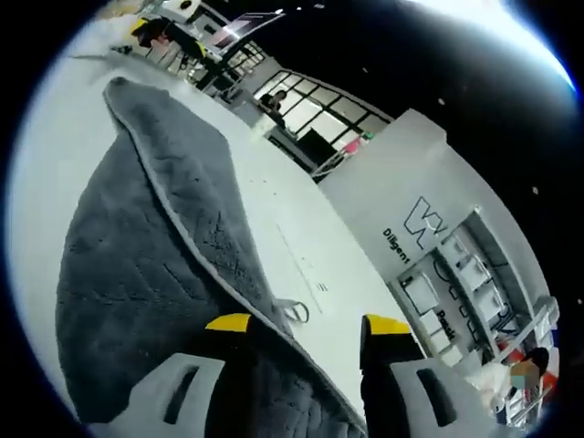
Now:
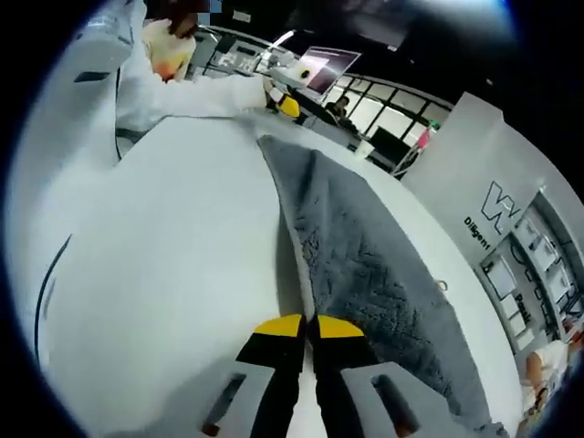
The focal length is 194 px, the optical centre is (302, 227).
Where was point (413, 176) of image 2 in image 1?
[333, 180]
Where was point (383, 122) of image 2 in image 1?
[317, 125]
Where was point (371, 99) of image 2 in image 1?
[312, 102]
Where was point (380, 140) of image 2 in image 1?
[310, 141]
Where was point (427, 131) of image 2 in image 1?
[358, 138]
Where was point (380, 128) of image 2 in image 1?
[312, 130]
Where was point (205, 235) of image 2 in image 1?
out of view
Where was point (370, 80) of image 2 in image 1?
[317, 83]
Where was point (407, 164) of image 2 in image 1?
[330, 167]
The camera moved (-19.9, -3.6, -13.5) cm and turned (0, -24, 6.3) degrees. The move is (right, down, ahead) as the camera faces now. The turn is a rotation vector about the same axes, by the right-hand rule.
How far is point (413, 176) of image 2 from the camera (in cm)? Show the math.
Same point in image 1: (333, 180)
Lens distortion: too large to triangulate
Estimated depth ≈ 249.7 cm
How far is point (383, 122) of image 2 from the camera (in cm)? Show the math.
Same point in image 1: (317, 125)
Lens distortion: too large to triangulate
Estimated depth ≈ 385.2 cm
